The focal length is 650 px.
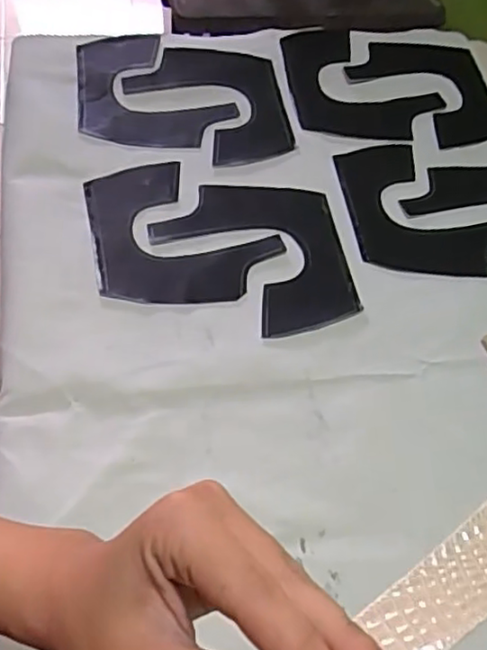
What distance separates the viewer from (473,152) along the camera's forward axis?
2.355ft

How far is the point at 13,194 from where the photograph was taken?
2.118 ft

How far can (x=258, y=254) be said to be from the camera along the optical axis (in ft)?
2.038

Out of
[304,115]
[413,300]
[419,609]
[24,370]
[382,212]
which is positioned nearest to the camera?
[419,609]

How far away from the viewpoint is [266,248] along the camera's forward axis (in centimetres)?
62.7

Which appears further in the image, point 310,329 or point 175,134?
point 175,134

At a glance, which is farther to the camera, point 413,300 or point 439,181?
point 439,181

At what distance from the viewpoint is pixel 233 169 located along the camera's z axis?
684 millimetres

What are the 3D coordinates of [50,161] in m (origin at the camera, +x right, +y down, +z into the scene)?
(-0.198, -0.168, 0.665)

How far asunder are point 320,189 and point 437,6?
0.378 metres

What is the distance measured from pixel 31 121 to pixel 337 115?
0.340m

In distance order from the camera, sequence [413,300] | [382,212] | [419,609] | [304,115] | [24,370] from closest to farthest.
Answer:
[419,609], [24,370], [413,300], [382,212], [304,115]

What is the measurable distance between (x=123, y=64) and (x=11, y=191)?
21.3 cm

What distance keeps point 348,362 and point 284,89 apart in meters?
0.371

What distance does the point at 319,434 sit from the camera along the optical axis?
0.519 m

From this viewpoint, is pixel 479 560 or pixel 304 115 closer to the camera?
pixel 479 560

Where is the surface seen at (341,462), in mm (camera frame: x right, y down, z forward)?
(76, 106, 505)

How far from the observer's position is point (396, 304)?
1.951ft

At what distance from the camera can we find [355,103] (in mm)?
749

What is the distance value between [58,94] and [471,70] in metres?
0.496

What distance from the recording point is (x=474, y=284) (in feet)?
2.028

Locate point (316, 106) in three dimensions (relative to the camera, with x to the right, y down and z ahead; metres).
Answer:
(0.085, -0.255, 0.744)

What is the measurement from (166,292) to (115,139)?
214 mm
